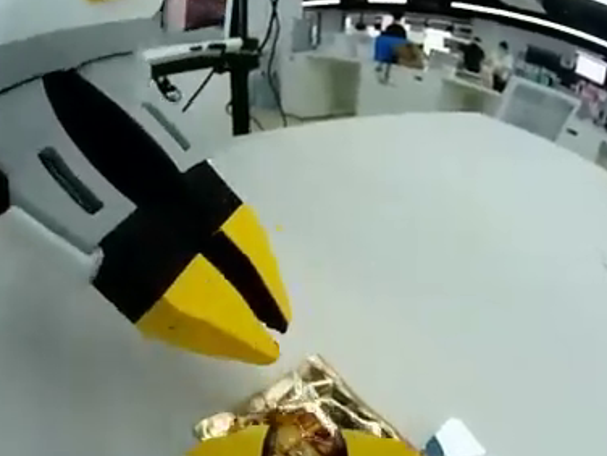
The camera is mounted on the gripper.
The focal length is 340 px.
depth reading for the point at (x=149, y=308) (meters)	0.084
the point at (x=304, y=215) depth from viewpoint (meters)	0.262
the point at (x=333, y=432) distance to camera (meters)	0.112
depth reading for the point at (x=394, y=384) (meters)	0.135
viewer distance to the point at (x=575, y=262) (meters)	0.226
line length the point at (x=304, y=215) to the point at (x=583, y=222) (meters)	0.324
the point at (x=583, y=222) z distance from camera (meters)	0.298
